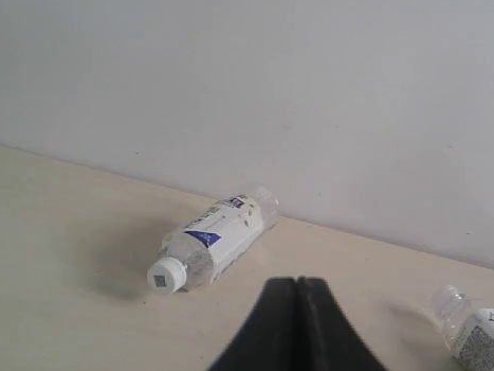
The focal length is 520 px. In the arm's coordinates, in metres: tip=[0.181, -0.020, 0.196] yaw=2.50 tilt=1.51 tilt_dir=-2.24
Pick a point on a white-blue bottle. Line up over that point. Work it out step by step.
White-blue bottle: at (214, 242)
Where the gripper would land: below the picture
Gap right in the picture ≈ -0.015 m
Gap up in the picture ≈ 0.319 m
Picture right, in the arm's axes = (cos(yaw), sin(yaw)) = (cos(2.50), sin(2.50)) = (-0.801, 0.598)
Picture up, in the arm's axes = (-sin(yaw), cos(yaw)) = (-0.598, -0.801)
Move = gap right × picture right + gap up × picture up = -0.015 × (-0.801, 0.598) + 0.319 × (-0.598, -0.801) = (-0.179, -0.264) m
New position = tip + move = (0.181, -0.020) + (-0.179, -0.264) = (0.002, -0.284) m
Length of the move = √((-0.179)² + (-0.264)²) = 0.319 m
Lined up before the move (within 0.02 m)? 0.319 ≥ 0.02, so no
